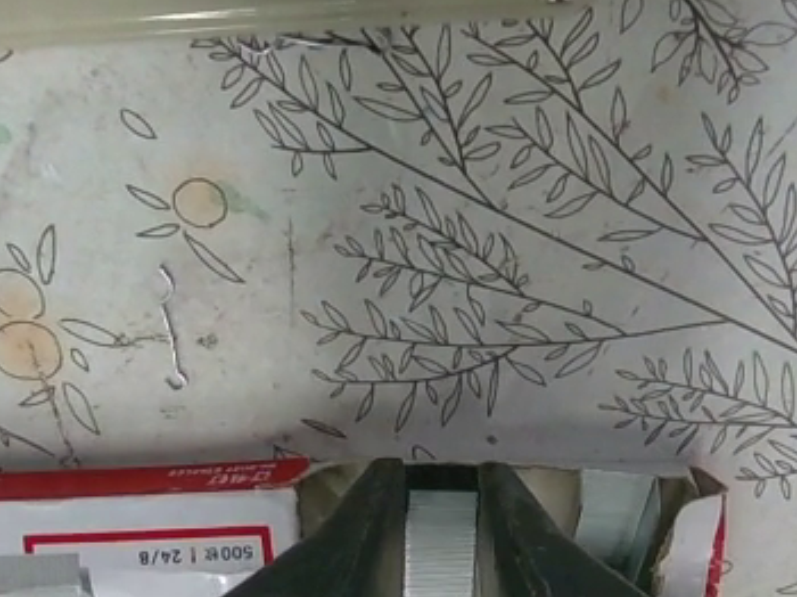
Input: In order to align with the red-and-white box at (x=135, y=548), should the arm translate left or right?
Output: left
